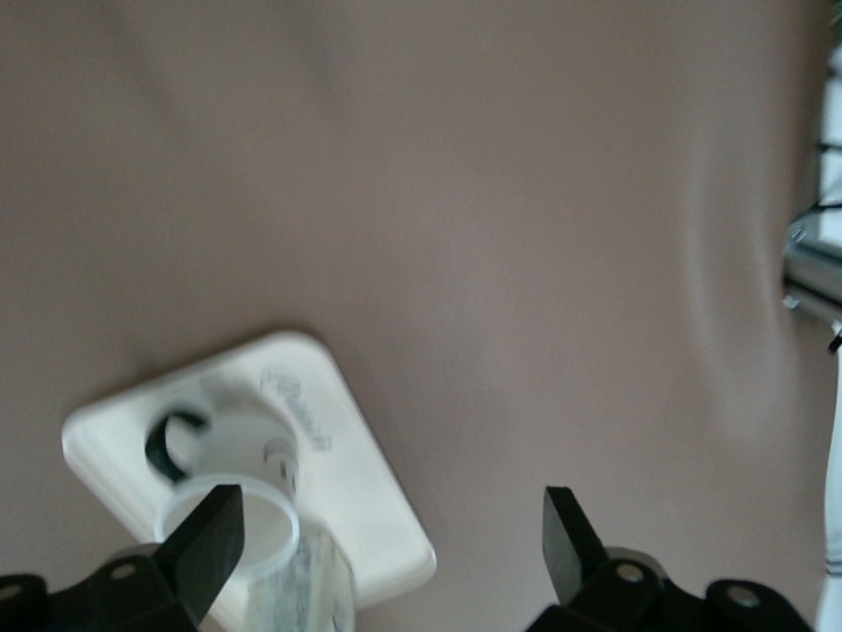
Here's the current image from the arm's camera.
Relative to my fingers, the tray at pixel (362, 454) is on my left.
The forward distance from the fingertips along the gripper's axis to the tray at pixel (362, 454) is 271 millimeters.
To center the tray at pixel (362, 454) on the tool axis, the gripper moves 45 millimeters left and 77 millimeters down.
